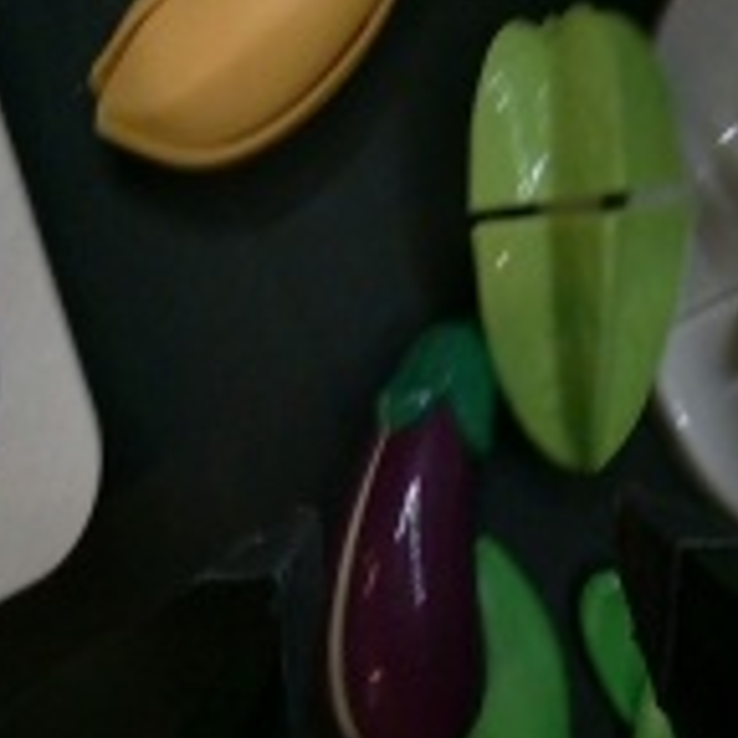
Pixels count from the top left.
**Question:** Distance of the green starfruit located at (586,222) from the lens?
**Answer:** about 16.7 cm

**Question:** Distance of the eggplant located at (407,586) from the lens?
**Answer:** about 17.1 cm

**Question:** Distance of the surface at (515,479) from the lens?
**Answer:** about 20.5 cm

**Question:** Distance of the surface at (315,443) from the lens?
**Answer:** about 20.0 cm

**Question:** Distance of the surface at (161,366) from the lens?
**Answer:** about 19.6 cm

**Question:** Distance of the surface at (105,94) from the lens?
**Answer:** about 17.9 cm

